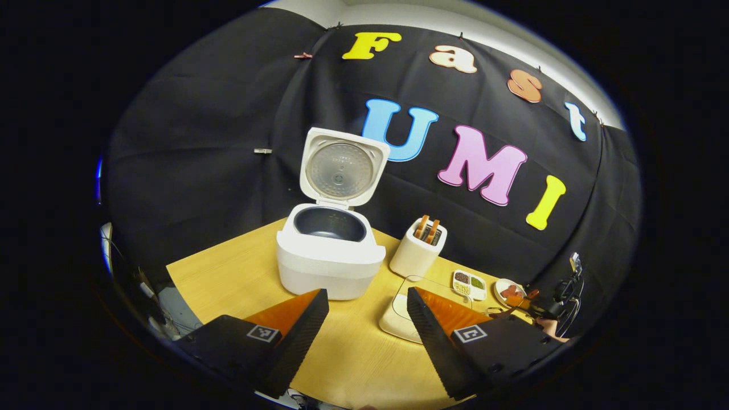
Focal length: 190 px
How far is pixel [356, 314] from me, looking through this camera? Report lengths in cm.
38.0 cm.
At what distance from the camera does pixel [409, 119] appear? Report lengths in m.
0.677 m.
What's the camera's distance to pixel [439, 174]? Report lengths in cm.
70.4 cm.
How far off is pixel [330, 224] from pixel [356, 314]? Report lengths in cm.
33.3 cm.
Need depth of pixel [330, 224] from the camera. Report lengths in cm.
59.4 cm.
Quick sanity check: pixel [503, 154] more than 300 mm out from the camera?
Yes.
